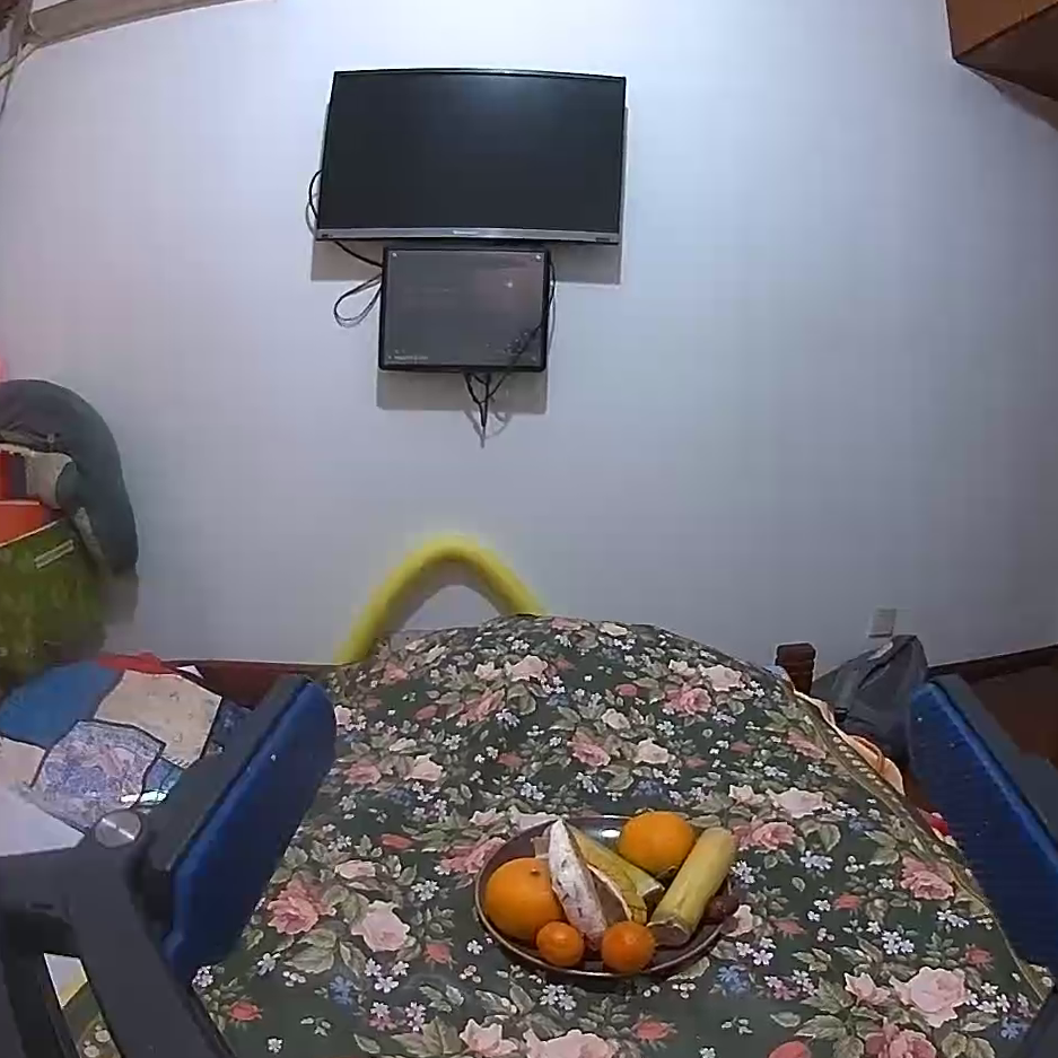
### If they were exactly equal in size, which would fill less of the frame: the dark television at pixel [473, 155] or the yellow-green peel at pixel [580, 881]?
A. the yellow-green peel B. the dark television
B. the dark television

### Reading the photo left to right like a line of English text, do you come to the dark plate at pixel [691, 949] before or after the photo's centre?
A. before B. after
B. after

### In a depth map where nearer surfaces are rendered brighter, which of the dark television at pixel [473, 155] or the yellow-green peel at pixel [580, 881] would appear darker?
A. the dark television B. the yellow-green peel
A. the dark television

